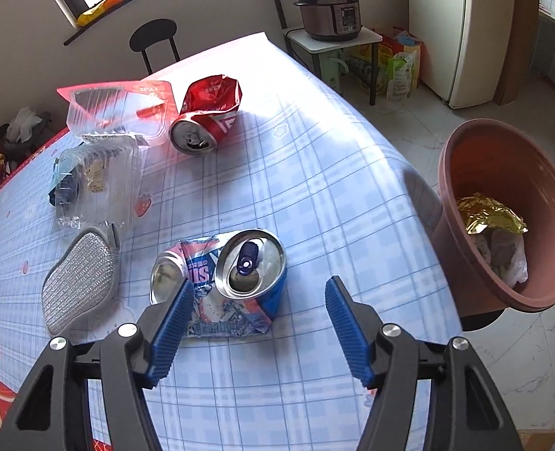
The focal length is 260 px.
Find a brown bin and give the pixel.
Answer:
(508, 295)

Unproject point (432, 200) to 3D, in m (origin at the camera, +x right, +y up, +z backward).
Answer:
(0.148, 0.022, -0.210)

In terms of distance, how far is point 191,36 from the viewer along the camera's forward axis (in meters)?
0.969

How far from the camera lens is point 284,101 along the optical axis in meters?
0.263

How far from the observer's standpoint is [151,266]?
0.222m

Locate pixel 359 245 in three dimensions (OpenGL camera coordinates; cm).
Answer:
(5.5, -1.3, -16.4)

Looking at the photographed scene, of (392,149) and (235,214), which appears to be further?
(235,214)

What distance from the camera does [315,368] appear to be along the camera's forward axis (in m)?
0.151

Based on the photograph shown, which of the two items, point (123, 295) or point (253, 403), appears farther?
point (123, 295)

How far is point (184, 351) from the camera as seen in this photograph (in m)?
0.179

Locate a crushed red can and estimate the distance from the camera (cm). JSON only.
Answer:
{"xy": [209, 117], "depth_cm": 22.8}

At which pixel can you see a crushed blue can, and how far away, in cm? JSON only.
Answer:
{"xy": [234, 279], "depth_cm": 17.0}

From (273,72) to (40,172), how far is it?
575 millimetres

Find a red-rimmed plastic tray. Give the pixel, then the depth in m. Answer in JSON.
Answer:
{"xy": [113, 104], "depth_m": 0.214}

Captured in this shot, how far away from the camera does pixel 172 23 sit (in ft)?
2.404

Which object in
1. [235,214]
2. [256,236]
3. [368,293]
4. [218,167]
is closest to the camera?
[368,293]

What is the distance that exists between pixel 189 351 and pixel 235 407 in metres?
0.059

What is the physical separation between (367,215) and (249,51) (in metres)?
0.381

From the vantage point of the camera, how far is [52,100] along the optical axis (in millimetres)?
857

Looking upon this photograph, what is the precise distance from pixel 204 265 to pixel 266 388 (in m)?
0.108

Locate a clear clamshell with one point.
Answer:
(93, 183)

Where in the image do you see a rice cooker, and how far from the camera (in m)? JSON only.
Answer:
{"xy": [329, 9], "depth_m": 0.734}

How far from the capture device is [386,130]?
1.155 meters
